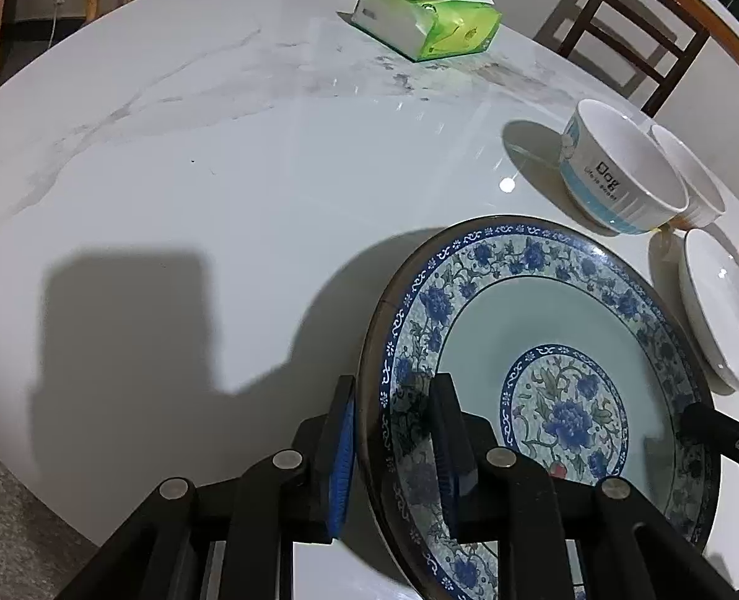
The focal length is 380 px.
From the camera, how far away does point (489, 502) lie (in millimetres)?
69

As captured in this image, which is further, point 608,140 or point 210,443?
point 608,140

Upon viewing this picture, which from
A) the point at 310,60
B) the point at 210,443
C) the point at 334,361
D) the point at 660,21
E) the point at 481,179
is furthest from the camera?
the point at 660,21

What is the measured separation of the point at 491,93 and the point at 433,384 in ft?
1.023

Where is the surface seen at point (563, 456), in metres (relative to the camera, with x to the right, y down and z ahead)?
(0.083, 0.069, 0.141)

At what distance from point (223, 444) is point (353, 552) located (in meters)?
0.065

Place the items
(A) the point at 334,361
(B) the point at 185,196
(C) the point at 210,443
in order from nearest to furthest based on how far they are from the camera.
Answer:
(C) the point at 210,443
(A) the point at 334,361
(B) the point at 185,196

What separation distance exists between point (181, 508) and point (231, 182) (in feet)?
0.558

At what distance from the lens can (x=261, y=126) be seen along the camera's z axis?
0.712ft

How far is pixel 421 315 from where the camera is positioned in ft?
0.451

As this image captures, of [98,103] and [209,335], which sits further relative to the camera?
[98,103]

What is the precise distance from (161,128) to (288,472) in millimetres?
223

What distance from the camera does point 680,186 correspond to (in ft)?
0.723

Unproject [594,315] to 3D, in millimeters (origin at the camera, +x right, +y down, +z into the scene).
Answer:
(117, 9, 175)

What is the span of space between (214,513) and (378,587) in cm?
9.2

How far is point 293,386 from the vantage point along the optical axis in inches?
5.95

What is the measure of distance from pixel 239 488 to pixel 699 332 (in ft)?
1.005

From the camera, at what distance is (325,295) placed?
0.174m

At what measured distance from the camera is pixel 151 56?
235 millimetres

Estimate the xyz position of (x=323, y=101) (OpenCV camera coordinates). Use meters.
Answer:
(-0.035, -0.139, 0.242)

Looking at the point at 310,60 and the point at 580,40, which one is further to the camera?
the point at 580,40

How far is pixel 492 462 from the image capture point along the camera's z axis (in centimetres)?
7.6

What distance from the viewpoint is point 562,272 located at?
17.7cm
